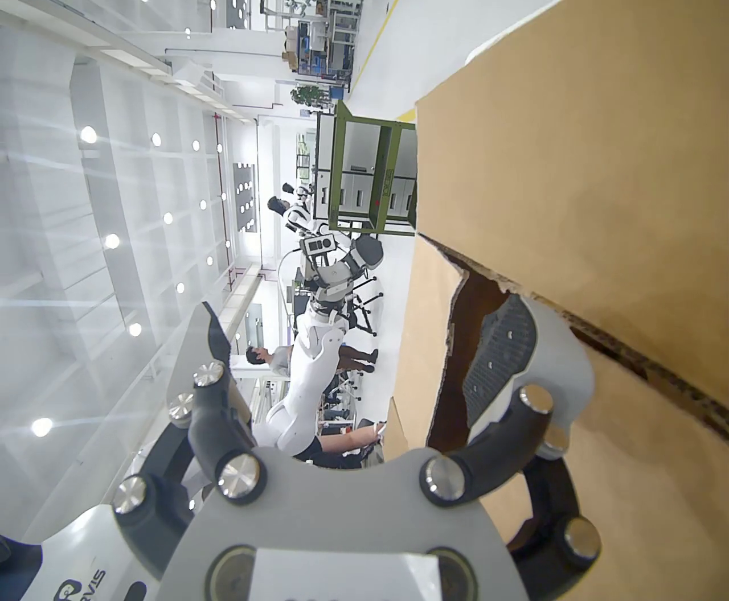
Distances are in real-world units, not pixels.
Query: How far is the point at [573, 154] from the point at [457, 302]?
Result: The distance of the point at [573, 154] from the point at [457, 302] is about 11.1 centimetres.
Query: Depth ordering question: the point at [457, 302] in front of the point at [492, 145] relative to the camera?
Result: no
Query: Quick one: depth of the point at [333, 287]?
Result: In this image, the depth of the point at [333, 287] is roughly 46.6 centimetres.
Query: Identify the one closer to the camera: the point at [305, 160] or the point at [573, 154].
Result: Comparing the point at [305, 160] with the point at [573, 154], the nearer to the camera is the point at [573, 154].
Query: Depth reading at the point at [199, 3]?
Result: From the viewpoint of this photo, the point at [199, 3] is 461.1 centimetres away.
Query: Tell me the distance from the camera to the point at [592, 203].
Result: The camera sees the point at [592, 203] at a depth of 9.4 centimetres.
